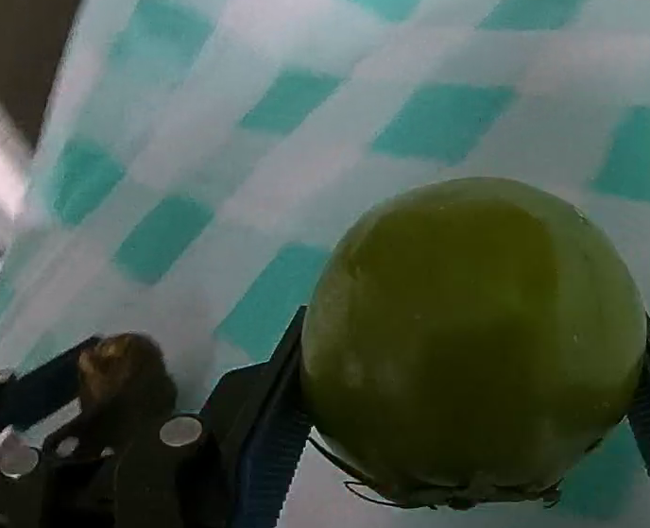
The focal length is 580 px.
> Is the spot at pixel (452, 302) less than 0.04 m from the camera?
nope
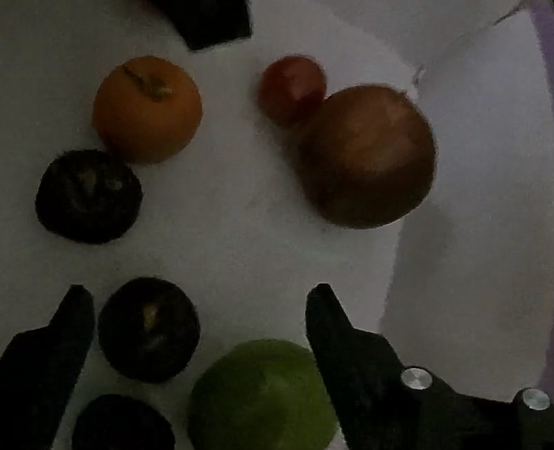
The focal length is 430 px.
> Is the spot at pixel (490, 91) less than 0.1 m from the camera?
nope
